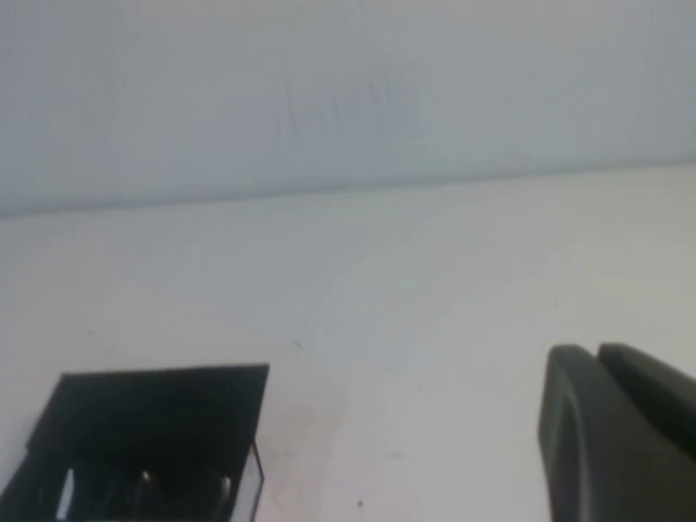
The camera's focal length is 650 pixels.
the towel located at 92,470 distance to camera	Not found
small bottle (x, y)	Small bottle not found
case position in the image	162,398
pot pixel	Pot not found
